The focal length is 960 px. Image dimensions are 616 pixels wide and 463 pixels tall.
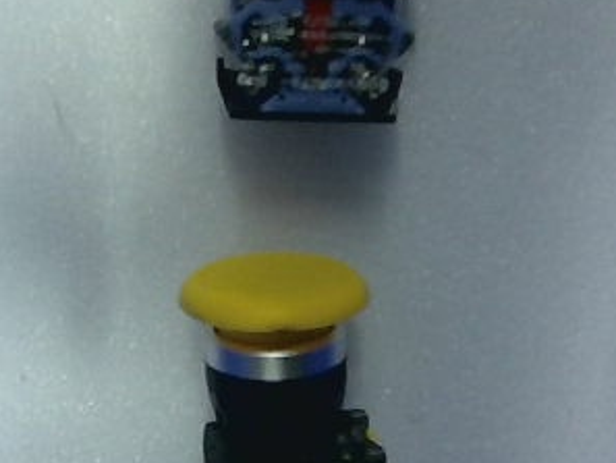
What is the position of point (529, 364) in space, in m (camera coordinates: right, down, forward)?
(0.050, 0.030, 0.226)

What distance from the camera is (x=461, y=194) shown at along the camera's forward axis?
0.712 ft

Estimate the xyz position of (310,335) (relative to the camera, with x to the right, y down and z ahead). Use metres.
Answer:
(0.000, 0.021, 0.194)

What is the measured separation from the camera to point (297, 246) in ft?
0.709

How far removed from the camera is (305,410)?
195 millimetres

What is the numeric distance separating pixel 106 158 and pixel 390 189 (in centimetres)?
6.3

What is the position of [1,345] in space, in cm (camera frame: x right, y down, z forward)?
(-6.9, 2.6, 21.1)

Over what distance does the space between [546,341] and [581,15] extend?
73mm

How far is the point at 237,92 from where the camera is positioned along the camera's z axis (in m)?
0.180

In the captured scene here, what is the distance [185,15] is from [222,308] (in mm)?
63

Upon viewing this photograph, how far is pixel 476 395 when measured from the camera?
227mm

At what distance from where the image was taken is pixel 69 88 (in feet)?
0.664

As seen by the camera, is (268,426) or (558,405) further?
(558,405)

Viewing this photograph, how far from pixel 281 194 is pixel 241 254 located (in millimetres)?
16

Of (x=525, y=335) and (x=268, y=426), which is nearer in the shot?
(x=268, y=426)

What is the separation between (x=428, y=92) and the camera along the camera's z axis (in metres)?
0.212

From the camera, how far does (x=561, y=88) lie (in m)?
0.214

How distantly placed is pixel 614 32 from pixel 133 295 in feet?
0.392

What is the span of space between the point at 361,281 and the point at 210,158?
0.138 feet

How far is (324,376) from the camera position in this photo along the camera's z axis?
0.195 meters
